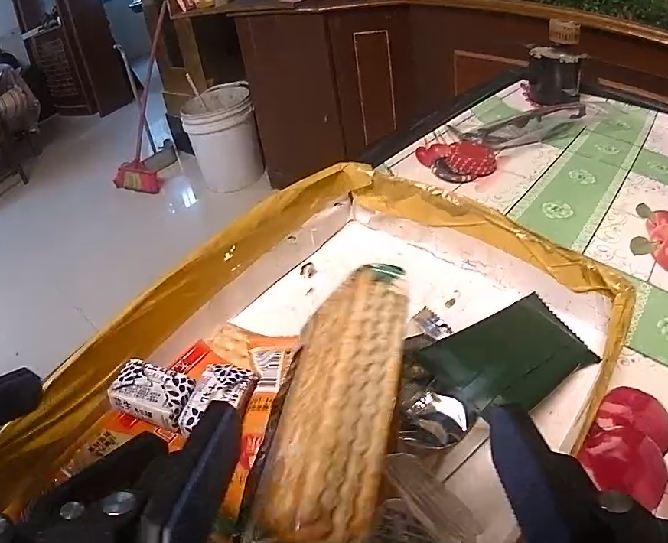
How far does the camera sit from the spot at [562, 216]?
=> 1.0 ft
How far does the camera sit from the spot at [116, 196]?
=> 6.8 ft
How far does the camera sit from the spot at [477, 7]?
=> 3.4 ft
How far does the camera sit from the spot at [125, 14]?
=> 11.7 ft
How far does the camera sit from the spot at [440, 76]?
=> 4.1 ft
